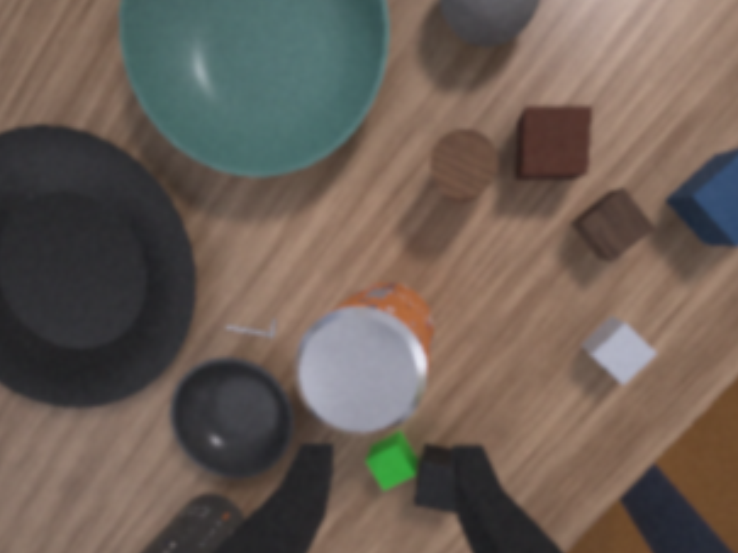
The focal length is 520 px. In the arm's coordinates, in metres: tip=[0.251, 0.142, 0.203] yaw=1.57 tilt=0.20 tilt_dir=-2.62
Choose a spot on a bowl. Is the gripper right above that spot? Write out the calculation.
Bowl: at (232, 417)
Spot straight below the gripper: (417, 358)
Gap right in the picture ≈ -0.143 m
Gap up in the picture ≈ -0.082 m
Picture right, in the arm's axes = (cos(yaw), sin(yaw)) = (cos(1.57), sin(1.57)) = (0.001, 1.000)
Picture up, in the arm's axes = (-sin(yaw), cos(yaw)) = (-1.000, 0.001)
Move = gap right * picture right + gap up * picture up = -0.143 * (0.001, 1.000) + (-0.082) * (-1.000, 0.001) = (0.082, -0.143) m
Goal = tip + move = (0.251, 0.142) + (0.082, -0.143) = (0.333, -0.001) m
Distance to move = sqrt(0.082^2 + (-0.143)^2) = 0.165 m
Lined up (within 0.02 m)? 0.165 >= 0.02, so no
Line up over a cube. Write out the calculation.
Cube: at (393, 461)
Spot straight below the gripper: (417, 358)
Gap right in the picture ≈ -0.020 m
Gap up in the picture ≈ -0.099 m
Picture right, in the arm's axes = (cos(yaw), sin(yaw)) = (cos(1.57), sin(1.57)) = (0.001, 1.000)
Picture up, in the arm's axes = (-sin(yaw), cos(yaw)) = (-1.000, 0.001)
Move = gap right * picture right + gap up * picture up = -0.020 * (0.001, 1.000) + (-0.099) * (-1.000, 0.001) = (0.099, -0.020) m
Goal = tip + move = (0.251, 0.142) + (0.099, -0.020) = (0.350, 0.122) m
Distance to move = sqrt(0.099^2 + (-0.020)^2) = 0.101 m
Already lined up (within 0.02 m)? 0.101 >= 0.02, so no
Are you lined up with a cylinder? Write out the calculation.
Cylinder: at (463, 164)
Spot straight below the gripper: (417, 358)
Gap right in the picture ≈ 0.020 m
Gap up in the picture ≈ 0.097 m
Picture right, in the arm's axes = (cos(yaw), sin(yaw)) = (cos(1.57), sin(1.57)) = (0.001, 1.000)
Picture up, in the arm's axes = (-sin(yaw), cos(yaw)) = (-1.000, 0.001)
Move = gap right * picture right + gap up * picture up = 0.020 * (0.001, 1.000) + 0.097 * (-1.000, 0.001) = (-0.097, 0.020) m
Goal = tip + move = (0.251, 0.142) + (-0.097, 0.020) = (0.154, 0.162) m
Distance to move = sqrt((-0.097)^2 + 0.020^2) = 0.099 m
Lined up (within 0.02 m)? 0.099 >= 0.02, so no
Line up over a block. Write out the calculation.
Block: at (619, 349)
Spot straight below the gripper: (417, 358)
Gap right in the picture ≈ 0.125 m
Gap up in the picture ≈ -0.013 m
Picture right, in the arm's axes = (cos(yaw), sin(yaw)) = (cos(1.57), sin(1.57)) = (0.001, 1.000)
Picture up, in the arm's axes = (-sin(yaw), cos(yaw)) = (-1.000, 0.001)
Move = gap right * picture right + gap up * picture up = 0.125 * (0.001, 1.000) + (-0.013) * (-1.000, 0.001) = (0.013, 0.125) m
Goal = tip + move = (0.251, 0.142) + (0.013, 0.125) = (0.264, 0.267) m
Distance to move = sqrt(0.013^2 + 0.125^2) = 0.126 m
Already lined up (within 0.02 m)? 0.126 >= 0.02, so no
